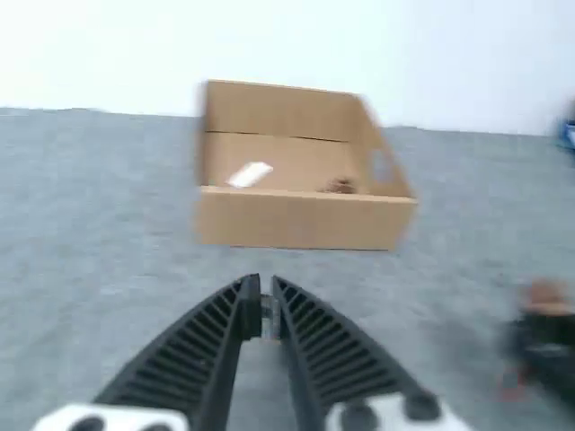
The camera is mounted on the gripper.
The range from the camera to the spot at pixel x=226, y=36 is 18.3 inches.
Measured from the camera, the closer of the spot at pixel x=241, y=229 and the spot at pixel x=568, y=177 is the spot at pixel x=241, y=229.
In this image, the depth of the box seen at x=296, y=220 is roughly 13.9 inches.
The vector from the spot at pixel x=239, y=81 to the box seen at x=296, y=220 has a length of 9.3 inches.
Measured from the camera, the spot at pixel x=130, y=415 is 2.8 inches away.
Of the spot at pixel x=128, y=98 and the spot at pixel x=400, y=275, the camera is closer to the spot at pixel x=400, y=275.
